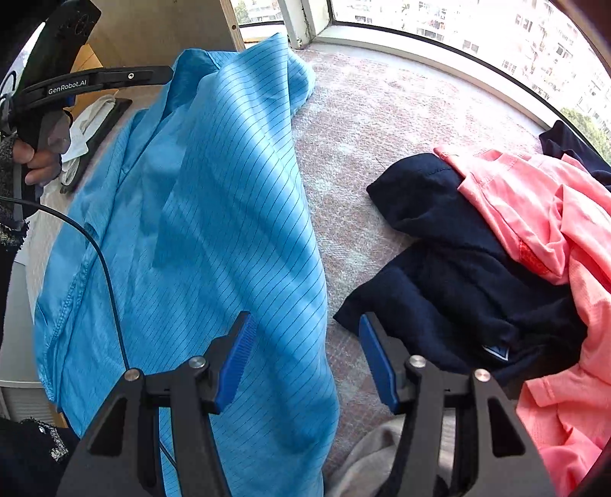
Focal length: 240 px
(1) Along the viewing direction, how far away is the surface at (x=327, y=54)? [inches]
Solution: 8.1
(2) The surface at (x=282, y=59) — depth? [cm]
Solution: 13.4
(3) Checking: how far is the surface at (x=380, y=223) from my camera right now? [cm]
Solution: 14.4
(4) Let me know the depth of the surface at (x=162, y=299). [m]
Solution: 0.159
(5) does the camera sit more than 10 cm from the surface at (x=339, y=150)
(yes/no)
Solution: Yes
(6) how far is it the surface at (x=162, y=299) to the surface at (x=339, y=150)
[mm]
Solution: 179
